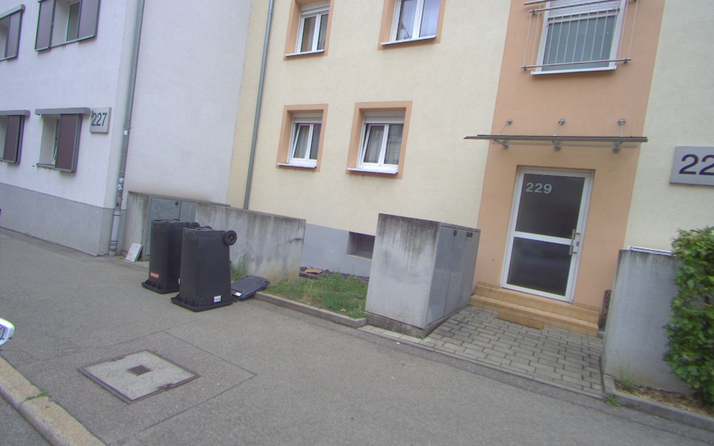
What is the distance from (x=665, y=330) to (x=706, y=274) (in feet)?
1.94

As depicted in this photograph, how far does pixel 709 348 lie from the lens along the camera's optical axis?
3045 mm

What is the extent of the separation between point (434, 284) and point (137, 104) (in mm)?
7349

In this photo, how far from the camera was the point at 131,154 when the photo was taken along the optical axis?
7835 mm

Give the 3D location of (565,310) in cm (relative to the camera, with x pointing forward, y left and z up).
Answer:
(568, -320, -116)

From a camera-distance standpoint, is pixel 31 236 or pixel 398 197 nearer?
pixel 398 197

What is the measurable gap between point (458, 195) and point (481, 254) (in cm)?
111

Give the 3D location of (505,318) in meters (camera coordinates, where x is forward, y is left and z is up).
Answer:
(5.53, -2.22, -1.24)

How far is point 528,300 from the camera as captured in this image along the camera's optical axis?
595cm

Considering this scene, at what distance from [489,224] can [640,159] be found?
2.32 m

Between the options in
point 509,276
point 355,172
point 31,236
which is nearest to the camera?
point 509,276

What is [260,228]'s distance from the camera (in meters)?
6.10

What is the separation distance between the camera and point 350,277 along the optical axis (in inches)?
281

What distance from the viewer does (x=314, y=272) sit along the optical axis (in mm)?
8000

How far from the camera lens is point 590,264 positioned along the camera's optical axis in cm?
570

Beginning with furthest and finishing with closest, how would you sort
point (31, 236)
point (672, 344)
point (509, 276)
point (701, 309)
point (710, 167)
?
point (31, 236) → point (509, 276) → point (710, 167) → point (672, 344) → point (701, 309)

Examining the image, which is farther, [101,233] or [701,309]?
[101,233]

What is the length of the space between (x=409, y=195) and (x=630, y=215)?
3589mm

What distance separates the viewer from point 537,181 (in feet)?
20.6

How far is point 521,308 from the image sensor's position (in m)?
5.86

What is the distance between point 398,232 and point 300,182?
15.6 ft

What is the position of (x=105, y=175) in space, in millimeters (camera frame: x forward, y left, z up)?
(7514, 5180, 1133)
